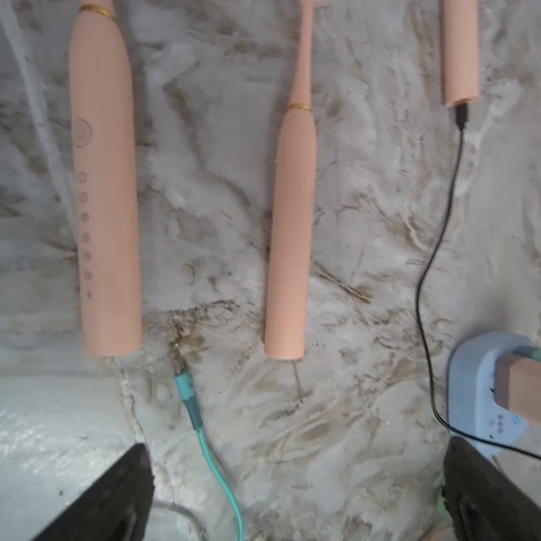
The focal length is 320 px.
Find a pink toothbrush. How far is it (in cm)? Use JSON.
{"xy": [296, 153], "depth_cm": 18.1}
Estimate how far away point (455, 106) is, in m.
0.264
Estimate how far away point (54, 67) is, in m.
0.140
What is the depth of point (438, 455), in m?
0.300
